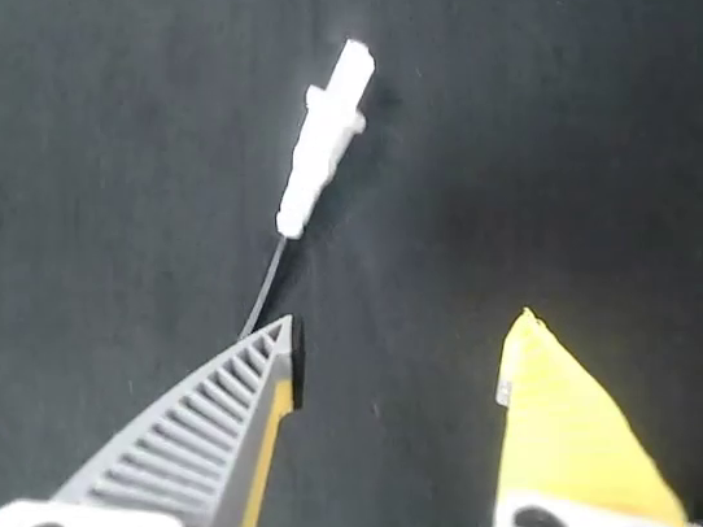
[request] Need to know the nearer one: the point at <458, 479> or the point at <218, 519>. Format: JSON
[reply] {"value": "point at <218, 519>"}
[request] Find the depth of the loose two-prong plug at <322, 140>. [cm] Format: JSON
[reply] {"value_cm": 15.4}
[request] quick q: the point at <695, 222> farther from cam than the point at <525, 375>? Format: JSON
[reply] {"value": true}
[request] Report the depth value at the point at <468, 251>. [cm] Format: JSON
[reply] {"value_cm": 16.9}
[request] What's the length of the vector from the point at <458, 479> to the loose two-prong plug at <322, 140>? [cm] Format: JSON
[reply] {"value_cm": 10.6}
